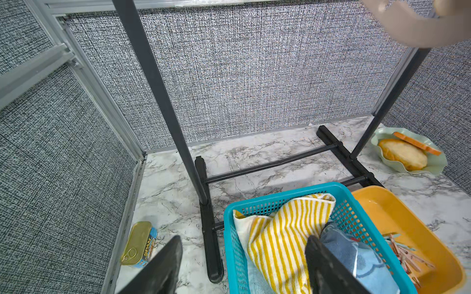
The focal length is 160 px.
[request] Going by the photo, to move the orange tray at pixel (398, 211) to where the Spam tin at pixel (138, 244) is, would you go right or left?
A: right
B: left
[reply] B
[request] Is the 20 cm opening of the gripper wide enough for the Spam tin at pixel (138, 244)?
A: No
B: Yes
[reply] B
